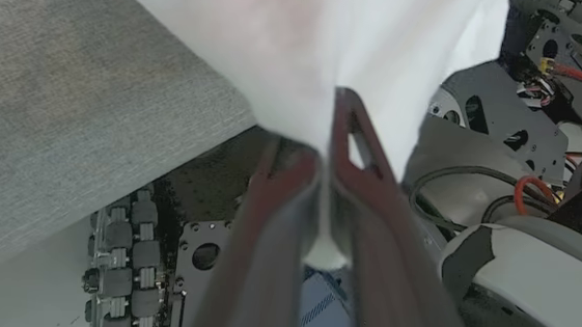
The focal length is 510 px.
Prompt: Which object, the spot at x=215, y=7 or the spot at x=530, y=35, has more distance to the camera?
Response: the spot at x=530, y=35

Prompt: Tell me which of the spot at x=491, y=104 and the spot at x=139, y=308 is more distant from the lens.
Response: the spot at x=491, y=104

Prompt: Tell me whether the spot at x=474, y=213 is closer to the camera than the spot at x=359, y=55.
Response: no

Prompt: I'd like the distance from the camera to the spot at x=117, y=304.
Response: 43.2 cm

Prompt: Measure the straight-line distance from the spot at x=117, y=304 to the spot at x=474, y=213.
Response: 29.3 cm

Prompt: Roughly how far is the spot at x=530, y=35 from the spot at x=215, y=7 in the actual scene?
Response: 55.1 cm

